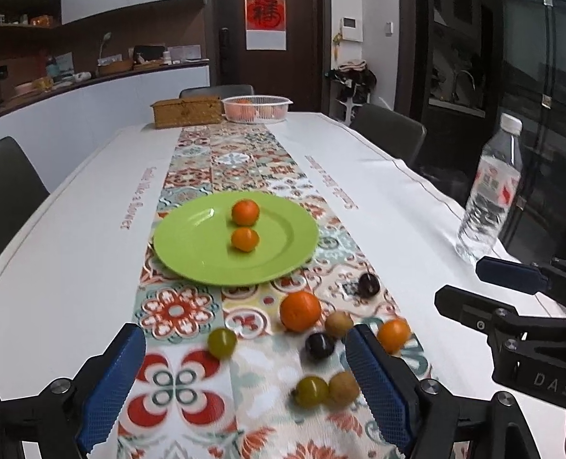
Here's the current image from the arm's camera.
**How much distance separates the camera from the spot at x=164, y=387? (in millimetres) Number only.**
211

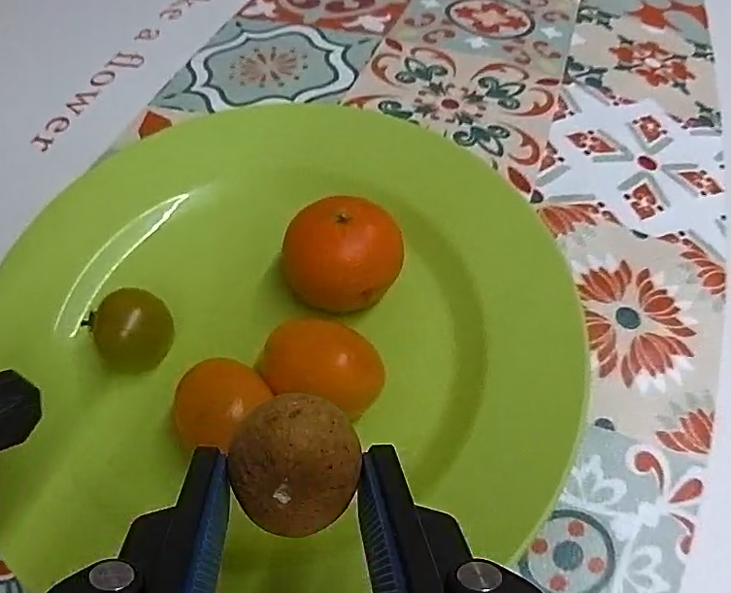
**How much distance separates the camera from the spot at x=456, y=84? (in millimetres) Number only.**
289

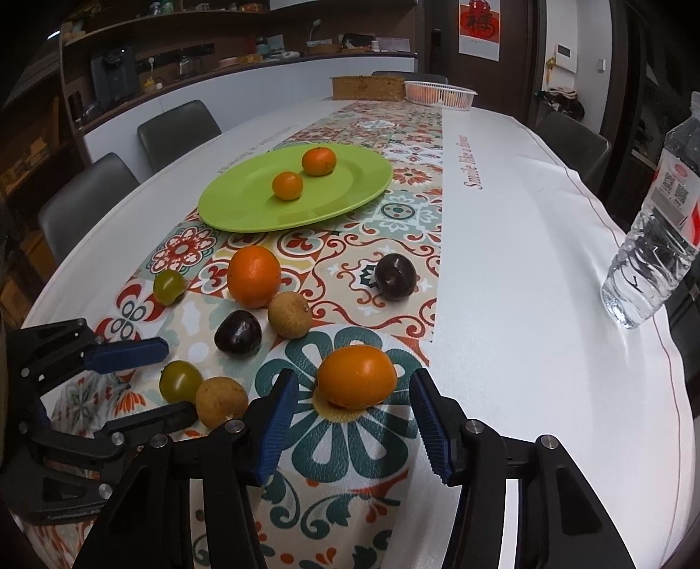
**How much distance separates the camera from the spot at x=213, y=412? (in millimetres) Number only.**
109

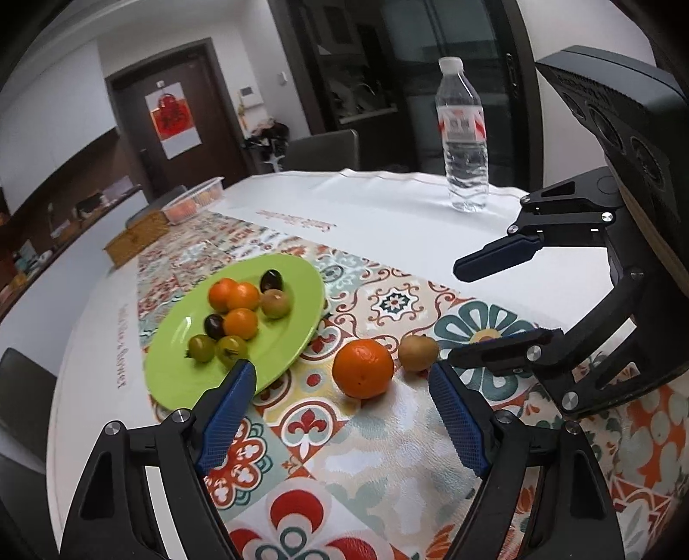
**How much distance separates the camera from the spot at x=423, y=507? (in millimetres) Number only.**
106

